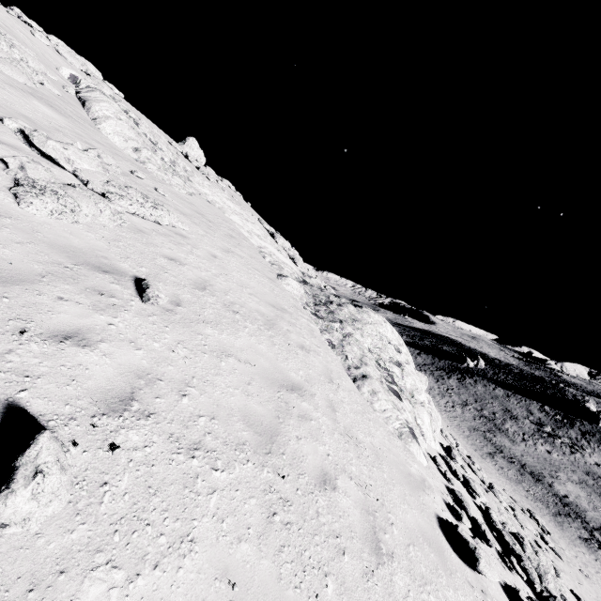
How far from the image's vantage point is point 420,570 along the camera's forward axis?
493 cm

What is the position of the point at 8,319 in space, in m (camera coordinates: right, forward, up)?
(-3.41, 3.51, -0.22)

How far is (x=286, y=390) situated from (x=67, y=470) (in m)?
4.03

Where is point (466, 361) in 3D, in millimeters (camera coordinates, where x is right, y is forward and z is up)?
(38437, 69688, -14046)

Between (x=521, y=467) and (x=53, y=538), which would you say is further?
(x=521, y=467)

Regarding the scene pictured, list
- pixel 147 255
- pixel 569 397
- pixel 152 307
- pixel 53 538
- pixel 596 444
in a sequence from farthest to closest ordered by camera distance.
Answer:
pixel 569 397 > pixel 596 444 > pixel 147 255 > pixel 152 307 > pixel 53 538

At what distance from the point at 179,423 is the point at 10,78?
14025 millimetres

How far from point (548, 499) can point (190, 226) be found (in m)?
41.9

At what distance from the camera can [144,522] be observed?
2.79 meters

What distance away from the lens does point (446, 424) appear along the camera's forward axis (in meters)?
38.7

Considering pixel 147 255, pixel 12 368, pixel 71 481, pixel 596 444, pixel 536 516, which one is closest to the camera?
pixel 71 481

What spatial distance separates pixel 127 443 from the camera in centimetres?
326

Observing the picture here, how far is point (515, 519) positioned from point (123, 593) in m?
22.0

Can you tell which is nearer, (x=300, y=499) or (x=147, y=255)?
(x=300, y=499)

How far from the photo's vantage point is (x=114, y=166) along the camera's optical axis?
9586 millimetres

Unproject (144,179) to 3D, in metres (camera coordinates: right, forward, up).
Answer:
(-6.02, 11.58, 4.65)

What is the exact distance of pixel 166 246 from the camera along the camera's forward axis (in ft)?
26.8

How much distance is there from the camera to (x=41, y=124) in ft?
29.8

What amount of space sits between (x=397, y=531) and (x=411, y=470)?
9.55 feet

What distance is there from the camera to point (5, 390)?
9.55 feet

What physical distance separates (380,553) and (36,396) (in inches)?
199

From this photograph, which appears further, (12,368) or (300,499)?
(300,499)

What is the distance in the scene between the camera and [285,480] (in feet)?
13.9
